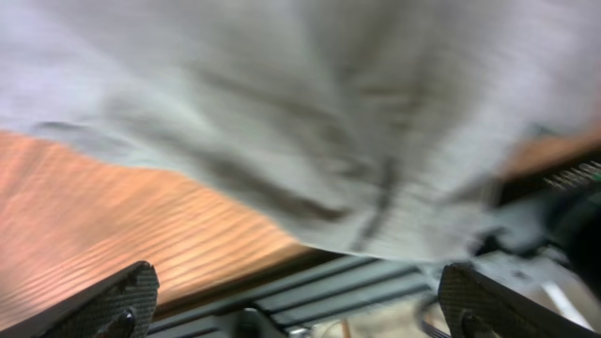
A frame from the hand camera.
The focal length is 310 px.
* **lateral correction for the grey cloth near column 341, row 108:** right
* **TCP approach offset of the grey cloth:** 9.8cm
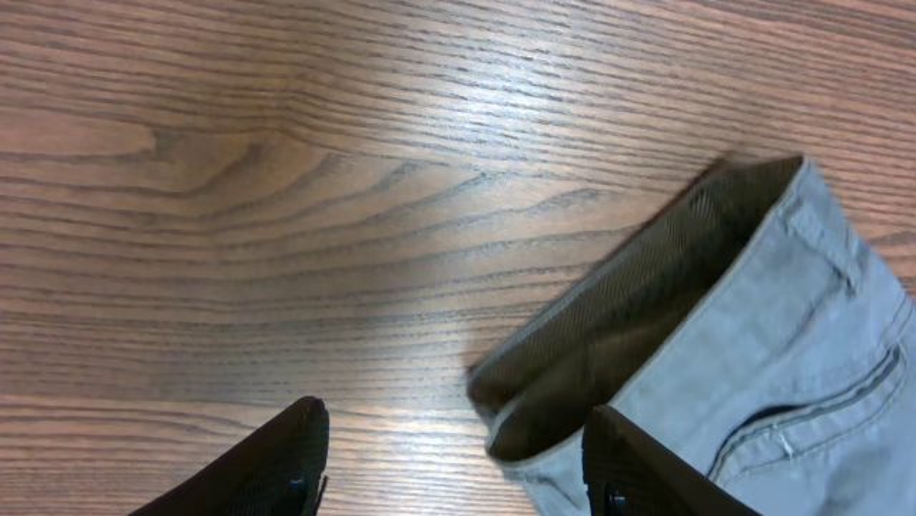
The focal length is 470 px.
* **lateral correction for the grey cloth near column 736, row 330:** right
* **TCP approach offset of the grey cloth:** 11.6cm
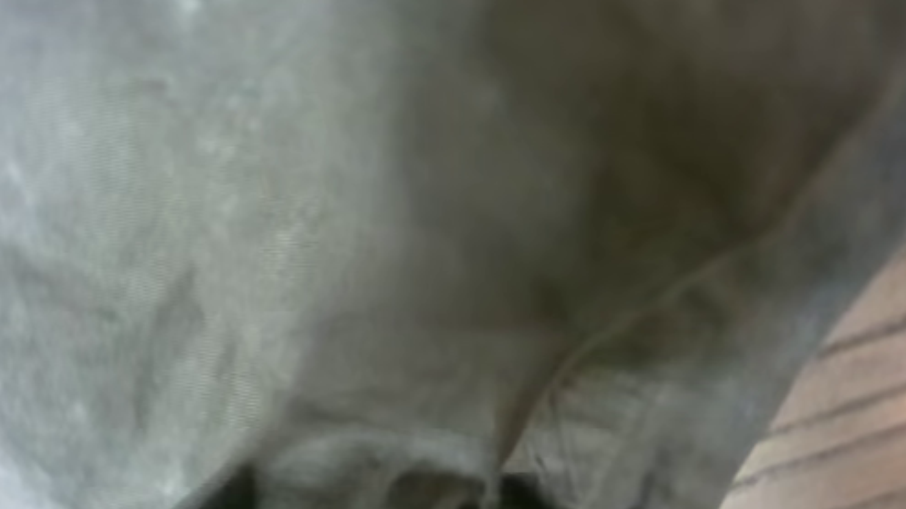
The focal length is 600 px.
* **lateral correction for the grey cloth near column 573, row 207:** right
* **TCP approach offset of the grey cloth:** 2.0cm
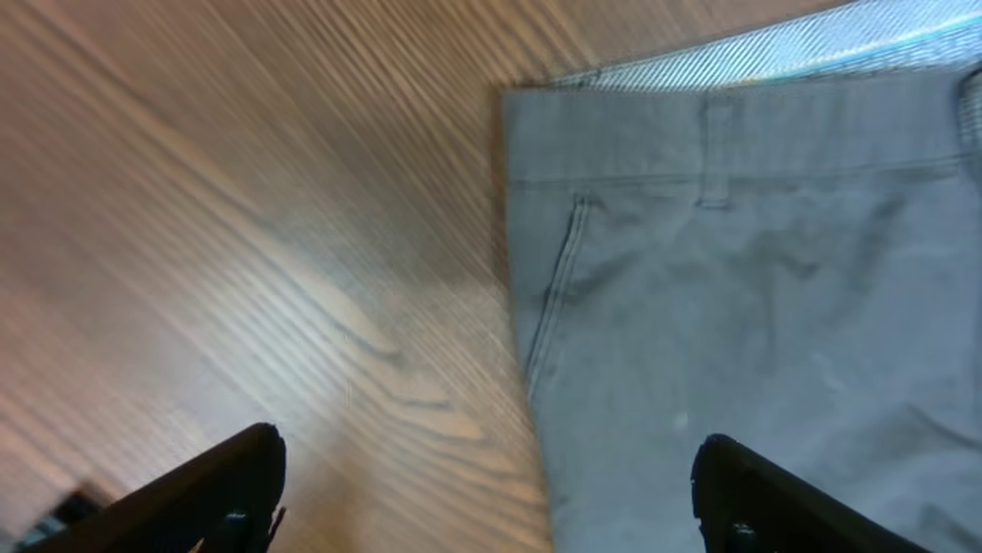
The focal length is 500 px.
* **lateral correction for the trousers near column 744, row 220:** right
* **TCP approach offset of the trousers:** 15.4cm
